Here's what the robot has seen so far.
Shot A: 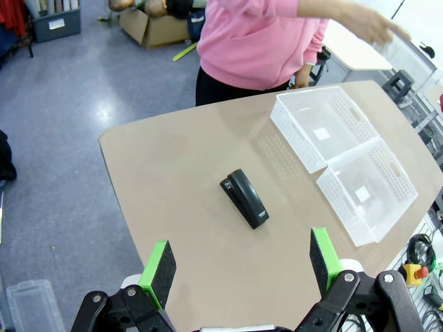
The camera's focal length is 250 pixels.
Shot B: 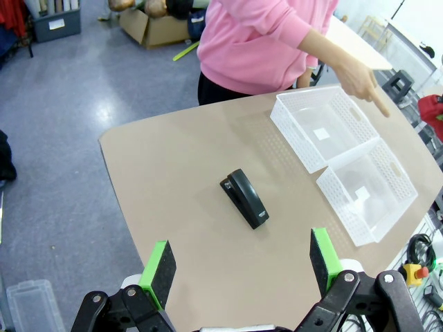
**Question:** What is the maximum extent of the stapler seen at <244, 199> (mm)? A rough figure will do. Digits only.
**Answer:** 114

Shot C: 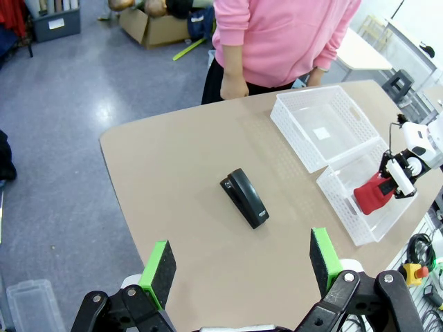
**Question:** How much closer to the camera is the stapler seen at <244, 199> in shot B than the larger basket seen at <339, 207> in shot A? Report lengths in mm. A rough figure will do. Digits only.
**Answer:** 73

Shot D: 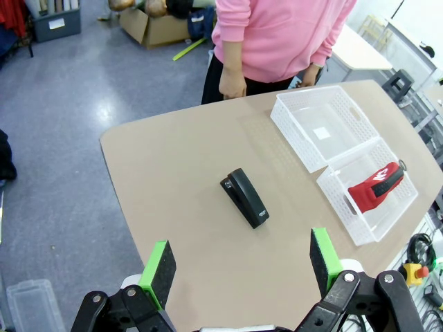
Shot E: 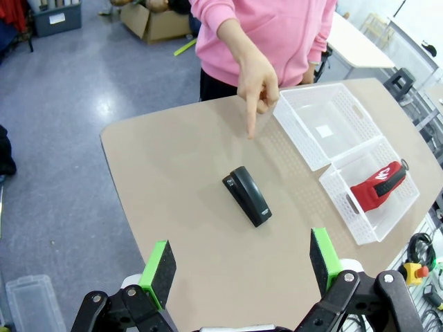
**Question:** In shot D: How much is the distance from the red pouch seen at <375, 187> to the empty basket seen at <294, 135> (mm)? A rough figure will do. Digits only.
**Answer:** 235

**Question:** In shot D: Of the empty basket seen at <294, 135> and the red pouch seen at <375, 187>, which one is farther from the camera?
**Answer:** empty basket

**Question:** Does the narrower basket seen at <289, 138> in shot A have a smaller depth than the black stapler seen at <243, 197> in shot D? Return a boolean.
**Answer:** False

